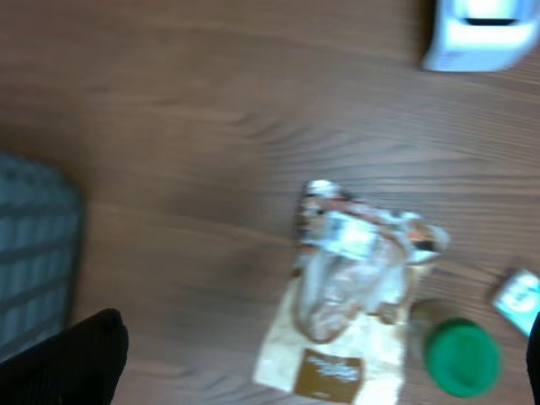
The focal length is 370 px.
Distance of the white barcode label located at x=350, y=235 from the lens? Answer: 14.5 inches
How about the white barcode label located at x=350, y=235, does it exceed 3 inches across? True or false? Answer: false
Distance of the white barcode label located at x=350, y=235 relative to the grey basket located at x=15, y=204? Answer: 10.9 inches
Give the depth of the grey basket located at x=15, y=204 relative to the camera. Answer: 10.4 inches
